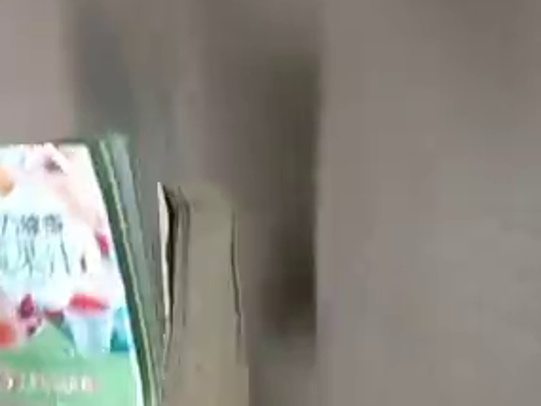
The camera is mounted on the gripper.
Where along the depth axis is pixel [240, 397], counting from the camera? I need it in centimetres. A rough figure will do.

14 centimetres

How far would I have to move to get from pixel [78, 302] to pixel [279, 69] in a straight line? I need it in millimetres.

239 millimetres

